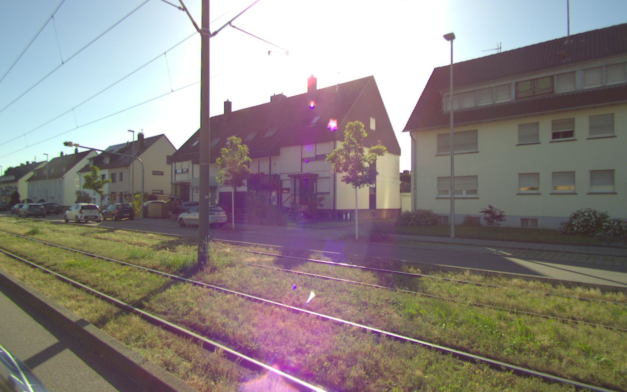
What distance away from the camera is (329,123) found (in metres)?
28.4

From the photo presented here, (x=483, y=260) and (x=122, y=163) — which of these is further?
(x=122, y=163)

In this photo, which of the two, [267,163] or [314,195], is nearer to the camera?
[314,195]

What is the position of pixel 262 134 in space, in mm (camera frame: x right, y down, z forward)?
(-4924, -5722, 33600)

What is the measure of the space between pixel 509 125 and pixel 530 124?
0.95 m

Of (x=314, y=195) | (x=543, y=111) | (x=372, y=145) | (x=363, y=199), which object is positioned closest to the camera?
(x=372, y=145)

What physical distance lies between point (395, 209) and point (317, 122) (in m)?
12.1

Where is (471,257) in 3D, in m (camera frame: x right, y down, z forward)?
(4.36, 1.66, 9.96)

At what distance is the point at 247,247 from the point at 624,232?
14.8m

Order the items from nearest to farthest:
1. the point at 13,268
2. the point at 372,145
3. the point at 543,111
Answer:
the point at 13,268
the point at 372,145
the point at 543,111

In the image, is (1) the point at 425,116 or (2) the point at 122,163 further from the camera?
(2) the point at 122,163

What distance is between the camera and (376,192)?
105ft

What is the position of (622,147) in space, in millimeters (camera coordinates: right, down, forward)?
(14373, -2167, 17013)

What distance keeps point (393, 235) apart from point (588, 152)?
11.1m

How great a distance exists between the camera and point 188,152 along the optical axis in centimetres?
3971

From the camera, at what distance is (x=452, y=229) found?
1727 centimetres

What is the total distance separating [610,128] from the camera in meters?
17.4

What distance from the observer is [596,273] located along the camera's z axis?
771cm

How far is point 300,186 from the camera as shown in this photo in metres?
29.3

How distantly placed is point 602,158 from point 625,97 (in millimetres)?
2782

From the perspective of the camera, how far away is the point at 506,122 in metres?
20.0

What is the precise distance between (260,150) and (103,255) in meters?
21.8

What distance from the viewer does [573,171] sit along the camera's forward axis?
719 inches
